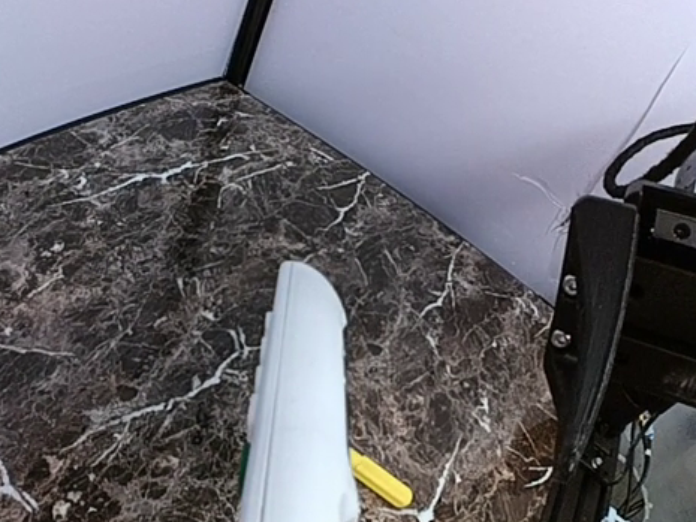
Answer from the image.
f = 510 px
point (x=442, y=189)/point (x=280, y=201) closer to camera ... point (x=280, y=201)
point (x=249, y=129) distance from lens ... 72.5 cm
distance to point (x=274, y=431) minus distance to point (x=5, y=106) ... -40.2 cm
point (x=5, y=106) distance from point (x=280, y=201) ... 36.1 cm
